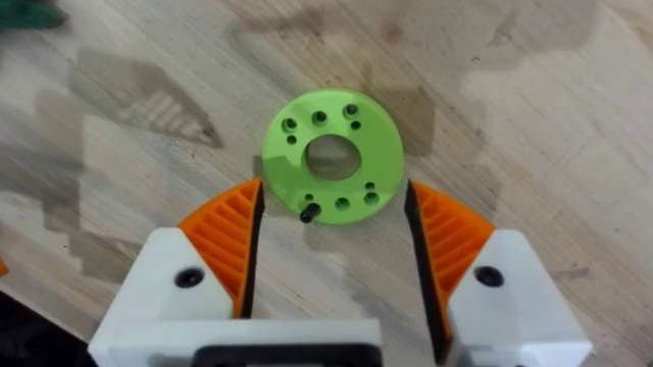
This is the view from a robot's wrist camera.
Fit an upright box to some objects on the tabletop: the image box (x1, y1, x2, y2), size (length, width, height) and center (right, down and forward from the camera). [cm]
- green round disc: [262, 89, 404, 224]; [8.8, 8.7, 1.8]; [0.4, -1.8, 24.5] cm

